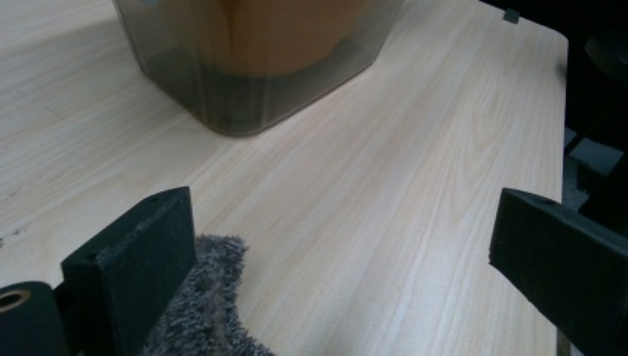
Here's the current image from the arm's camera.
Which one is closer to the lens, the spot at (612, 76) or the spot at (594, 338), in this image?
spot at (594, 338)
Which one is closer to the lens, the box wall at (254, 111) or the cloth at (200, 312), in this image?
cloth
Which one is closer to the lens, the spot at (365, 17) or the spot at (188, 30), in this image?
spot at (188, 30)
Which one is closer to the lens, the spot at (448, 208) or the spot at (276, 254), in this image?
spot at (276, 254)
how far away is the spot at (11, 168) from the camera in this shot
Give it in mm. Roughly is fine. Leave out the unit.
179
